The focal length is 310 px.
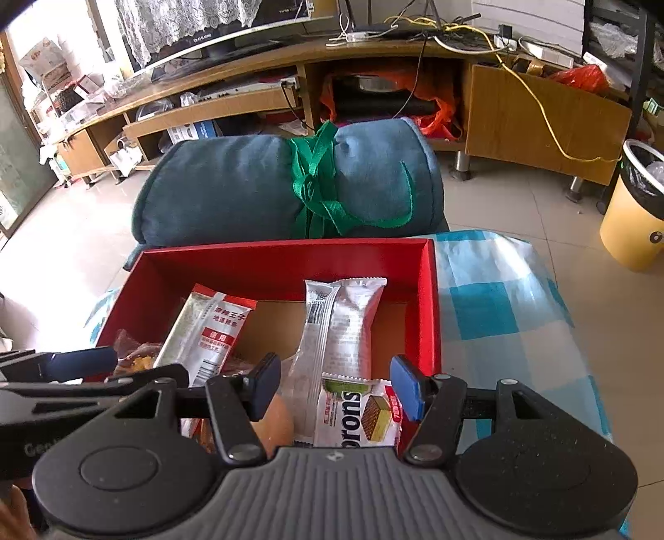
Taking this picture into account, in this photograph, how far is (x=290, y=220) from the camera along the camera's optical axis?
1.058 feet

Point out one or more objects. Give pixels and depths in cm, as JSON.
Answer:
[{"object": "silver packet", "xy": [340, 328], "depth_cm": 23.5}, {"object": "green wafer packet", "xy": [361, 420], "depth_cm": 19.1}]

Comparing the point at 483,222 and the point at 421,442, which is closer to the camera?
the point at 421,442

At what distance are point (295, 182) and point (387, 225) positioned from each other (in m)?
0.10

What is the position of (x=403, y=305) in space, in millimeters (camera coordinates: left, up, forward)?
(-60, -15, 267)

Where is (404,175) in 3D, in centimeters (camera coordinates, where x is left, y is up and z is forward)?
(-7.4, 12.0, 31.0)

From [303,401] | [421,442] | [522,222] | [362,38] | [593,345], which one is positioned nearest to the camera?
[421,442]

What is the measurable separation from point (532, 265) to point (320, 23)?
42.00 inches

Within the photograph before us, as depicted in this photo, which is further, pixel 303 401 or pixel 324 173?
pixel 324 173

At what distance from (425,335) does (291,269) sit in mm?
126

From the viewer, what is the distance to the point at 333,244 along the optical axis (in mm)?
236

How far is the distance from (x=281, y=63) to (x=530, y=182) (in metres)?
0.78

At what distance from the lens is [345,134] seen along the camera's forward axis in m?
0.37

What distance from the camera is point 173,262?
0.910 feet

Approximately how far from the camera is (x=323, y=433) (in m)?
0.19

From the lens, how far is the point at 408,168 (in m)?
0.31

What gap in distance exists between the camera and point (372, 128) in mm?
361

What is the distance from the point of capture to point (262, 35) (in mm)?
790
